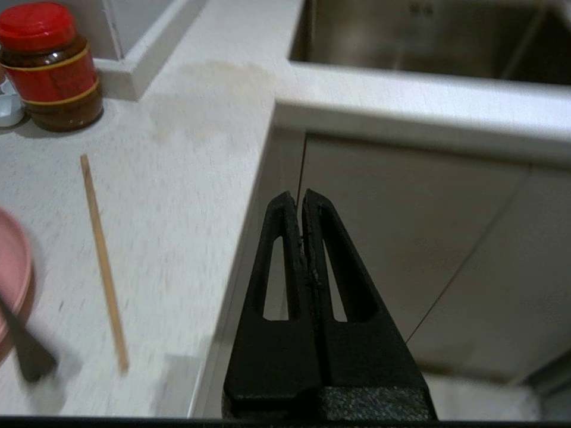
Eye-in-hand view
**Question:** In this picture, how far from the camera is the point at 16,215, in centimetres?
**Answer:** About 33.0 cm from the camera.

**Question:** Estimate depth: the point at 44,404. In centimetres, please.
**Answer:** 23.2 cm or so.

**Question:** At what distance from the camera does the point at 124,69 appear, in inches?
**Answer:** Its depth is about 16.7 in.

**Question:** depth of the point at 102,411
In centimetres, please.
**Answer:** Roughly 23.2 cm.

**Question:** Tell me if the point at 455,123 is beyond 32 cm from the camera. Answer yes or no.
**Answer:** yes

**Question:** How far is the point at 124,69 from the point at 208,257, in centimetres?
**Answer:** 25.6 cm or so.

